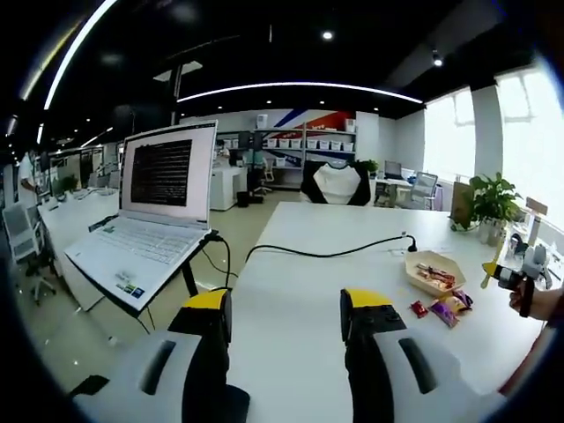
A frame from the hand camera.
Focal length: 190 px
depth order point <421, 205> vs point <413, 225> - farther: Point <421, 205>
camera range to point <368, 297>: 9.2 centimeters
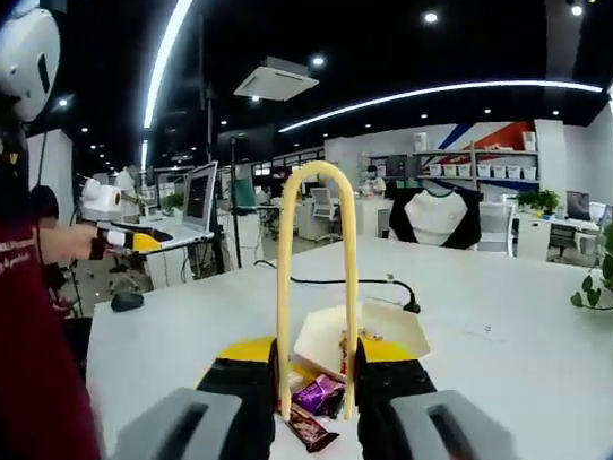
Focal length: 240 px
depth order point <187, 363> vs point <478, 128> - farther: Point <478, 128>
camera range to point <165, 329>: 38.9 centimeters
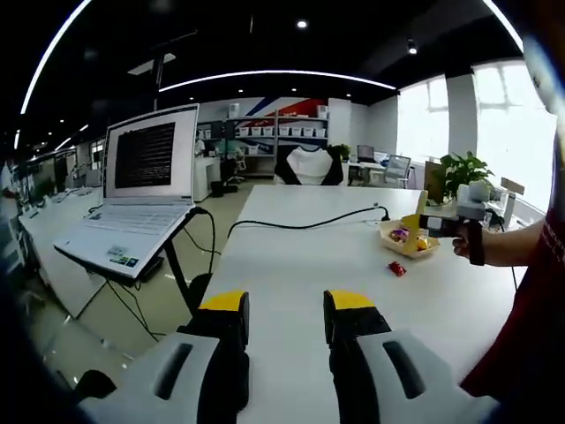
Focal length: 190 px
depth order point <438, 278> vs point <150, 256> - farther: Point <438, 278>
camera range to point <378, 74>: 277.1 centimeters
